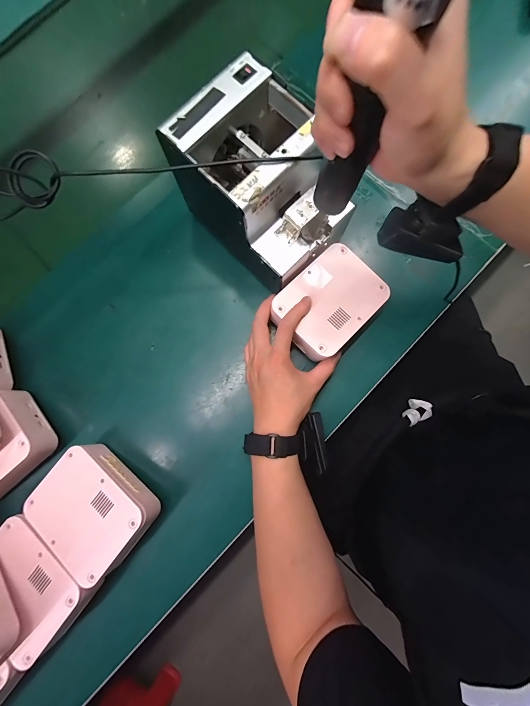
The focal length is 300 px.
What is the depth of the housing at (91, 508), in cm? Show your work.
Edge pixels: (50, 550), (130, 470)
True size ~ 13.3 cm
Size in the image = sqrt((130 - 50)**2 + (550 - 470)**2) = 113 px
Depth = focal length * true size / size in the image = 300 * 13.3 / 113 = 35.3 cm
